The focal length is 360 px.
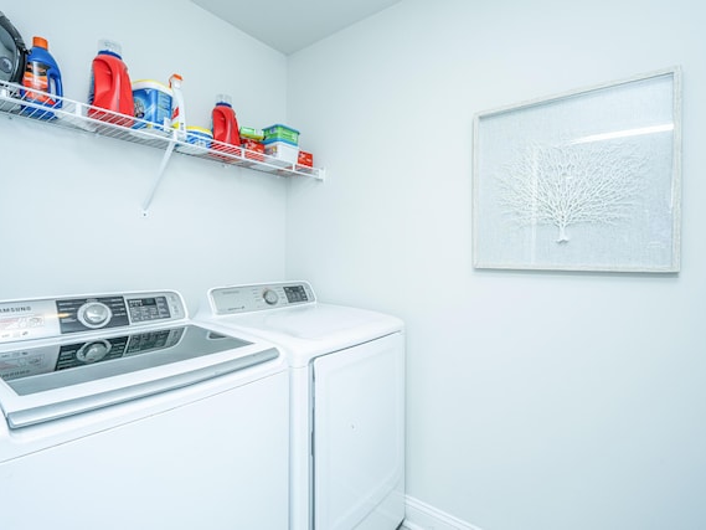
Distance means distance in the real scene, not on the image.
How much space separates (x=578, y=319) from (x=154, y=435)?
1.47 metres

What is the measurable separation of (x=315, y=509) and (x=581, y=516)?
104cm

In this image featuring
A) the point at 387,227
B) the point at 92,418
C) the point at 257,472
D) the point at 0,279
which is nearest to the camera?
the point at 92,418

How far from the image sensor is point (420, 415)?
182 centimetres

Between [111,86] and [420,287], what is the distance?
5.11ft

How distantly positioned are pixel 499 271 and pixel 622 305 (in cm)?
45

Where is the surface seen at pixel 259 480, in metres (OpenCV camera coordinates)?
(-0.29, 0.67, 1.11)

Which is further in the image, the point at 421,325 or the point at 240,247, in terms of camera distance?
the point at 240,247

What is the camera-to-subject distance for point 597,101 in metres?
1.34

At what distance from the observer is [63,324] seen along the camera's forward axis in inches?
49.9

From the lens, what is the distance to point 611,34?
132cm

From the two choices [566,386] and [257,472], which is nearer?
[257,472]

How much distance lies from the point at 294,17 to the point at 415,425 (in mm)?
2298

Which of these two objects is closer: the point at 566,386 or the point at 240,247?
the point at 566,386

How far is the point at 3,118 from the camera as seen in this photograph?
4.38 ft

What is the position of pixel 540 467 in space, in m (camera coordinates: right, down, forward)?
(0.78, 0.84, 1.50)

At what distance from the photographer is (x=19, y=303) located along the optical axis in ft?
4.00

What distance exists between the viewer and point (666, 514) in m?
1.25

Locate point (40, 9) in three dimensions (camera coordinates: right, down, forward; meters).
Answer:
(-1.21, -0.99, 1.39)

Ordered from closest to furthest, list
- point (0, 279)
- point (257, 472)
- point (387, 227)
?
1. point (257, 472)
2. point (0, 279)
3. point (387, 227)

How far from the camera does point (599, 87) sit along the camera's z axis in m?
1.32

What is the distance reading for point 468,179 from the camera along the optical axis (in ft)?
5.43

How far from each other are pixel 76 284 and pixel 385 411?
1.44 m
